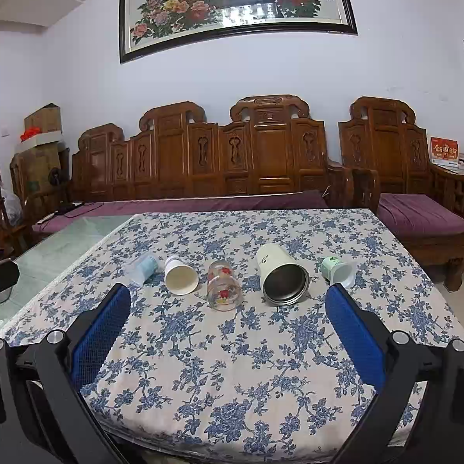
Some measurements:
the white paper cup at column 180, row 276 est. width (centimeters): 8.1
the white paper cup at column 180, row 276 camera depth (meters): 0.490
